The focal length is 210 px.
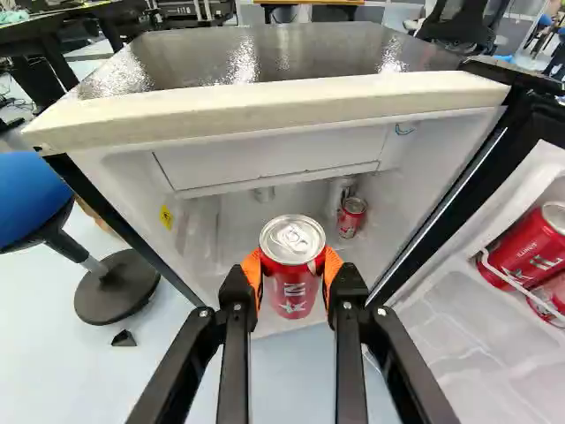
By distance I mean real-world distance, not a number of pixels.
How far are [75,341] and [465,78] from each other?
1262 millimetres

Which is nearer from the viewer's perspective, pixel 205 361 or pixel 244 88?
pixel 205 361

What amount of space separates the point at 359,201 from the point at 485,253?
0.897 feet

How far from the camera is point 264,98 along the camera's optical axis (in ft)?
0.56

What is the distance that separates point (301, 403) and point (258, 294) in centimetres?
71.2

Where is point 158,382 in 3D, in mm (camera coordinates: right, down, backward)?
(-56, 68, -88)

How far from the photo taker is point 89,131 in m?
0.15

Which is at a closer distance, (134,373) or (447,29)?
(134,373)

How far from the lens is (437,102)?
0.20 meters

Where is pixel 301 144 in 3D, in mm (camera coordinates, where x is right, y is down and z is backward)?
(12, -87, -238)

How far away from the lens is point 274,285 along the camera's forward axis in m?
0.18

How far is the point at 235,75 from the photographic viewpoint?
214 millimetres

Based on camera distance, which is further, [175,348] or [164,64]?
[164,64]

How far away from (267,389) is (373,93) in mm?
822

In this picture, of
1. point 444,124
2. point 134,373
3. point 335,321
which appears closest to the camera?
point 335,321

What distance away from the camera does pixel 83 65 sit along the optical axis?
302.2 cm

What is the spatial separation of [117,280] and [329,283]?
0.99m

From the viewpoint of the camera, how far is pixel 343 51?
0.899 ft

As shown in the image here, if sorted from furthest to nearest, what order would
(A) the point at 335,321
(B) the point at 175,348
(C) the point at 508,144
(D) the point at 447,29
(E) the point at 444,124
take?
1. (D) the point at 447,29
2. (E) the point at 444,124
3. (C) the point at 508,144
4. (A) the point at 335,321
5. (B) the point at 175,348

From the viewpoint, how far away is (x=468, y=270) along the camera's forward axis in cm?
26.2

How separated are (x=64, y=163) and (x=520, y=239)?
0.43 meters

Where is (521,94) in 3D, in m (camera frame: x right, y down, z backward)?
(0.227, -0.124, -0.198)

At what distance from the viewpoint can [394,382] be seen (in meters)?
0.10
